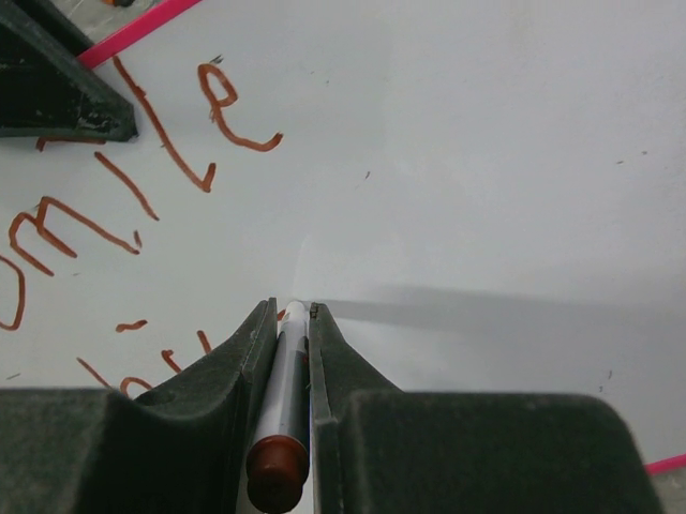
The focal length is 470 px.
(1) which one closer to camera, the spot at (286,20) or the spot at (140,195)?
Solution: The spot at (286,20), I think.
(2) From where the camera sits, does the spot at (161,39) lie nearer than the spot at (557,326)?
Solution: Yes
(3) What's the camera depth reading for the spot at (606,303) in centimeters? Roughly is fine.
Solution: 20 cm, roughly.
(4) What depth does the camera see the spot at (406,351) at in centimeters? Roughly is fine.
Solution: 21 cm, roughly.
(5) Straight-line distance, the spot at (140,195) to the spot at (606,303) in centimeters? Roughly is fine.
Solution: Around 19 cm.
